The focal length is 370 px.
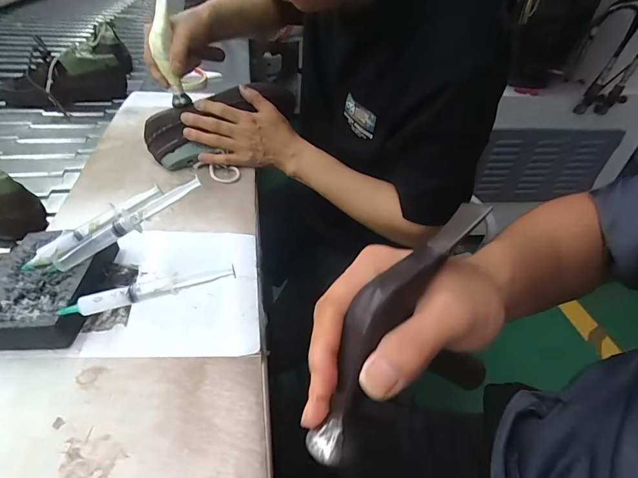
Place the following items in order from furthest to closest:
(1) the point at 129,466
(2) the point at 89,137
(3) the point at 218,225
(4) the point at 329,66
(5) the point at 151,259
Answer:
(2) the point at 89,137, (4) the point at 329,66, (3) the point at 218,225, (5) the point at 151,259, (1) the point at 129,466

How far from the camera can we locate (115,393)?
0.306 metres

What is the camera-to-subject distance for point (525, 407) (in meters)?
0.381

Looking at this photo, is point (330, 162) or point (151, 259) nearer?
point (151, 259)

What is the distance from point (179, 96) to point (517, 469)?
2.062ft

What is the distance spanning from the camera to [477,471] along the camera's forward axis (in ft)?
1.221

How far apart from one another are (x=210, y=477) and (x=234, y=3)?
69.6 centimetres

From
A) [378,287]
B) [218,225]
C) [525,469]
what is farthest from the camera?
[218,225]

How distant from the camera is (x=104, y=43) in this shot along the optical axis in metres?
1.031

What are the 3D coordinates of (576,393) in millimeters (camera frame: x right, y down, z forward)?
(251, 151, 362)

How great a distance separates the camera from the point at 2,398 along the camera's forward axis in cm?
29.5

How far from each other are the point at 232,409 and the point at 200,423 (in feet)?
0.086

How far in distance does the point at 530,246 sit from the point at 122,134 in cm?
64.6

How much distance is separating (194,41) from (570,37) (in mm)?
1224

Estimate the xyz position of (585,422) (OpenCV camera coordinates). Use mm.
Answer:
(225, 155, 313)

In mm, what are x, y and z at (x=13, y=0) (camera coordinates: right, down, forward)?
(-1384, -1080, 1678)

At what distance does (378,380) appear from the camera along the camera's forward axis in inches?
7.14

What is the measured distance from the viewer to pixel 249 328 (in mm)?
364

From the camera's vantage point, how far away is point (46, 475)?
258 millimetres

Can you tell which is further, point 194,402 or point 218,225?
point 218,225

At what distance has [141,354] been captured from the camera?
332 millimetres

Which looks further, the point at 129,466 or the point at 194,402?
the point at 194,402

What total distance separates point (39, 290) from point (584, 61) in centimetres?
151.6
